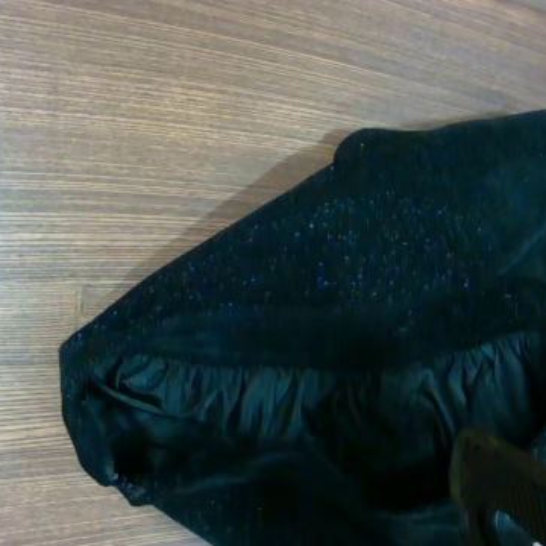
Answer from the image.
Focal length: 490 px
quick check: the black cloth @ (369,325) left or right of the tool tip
right
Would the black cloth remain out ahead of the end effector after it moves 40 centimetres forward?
no
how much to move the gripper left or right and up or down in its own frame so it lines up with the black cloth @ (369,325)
10.1 centimetres to the right, 10.1 centimetres down
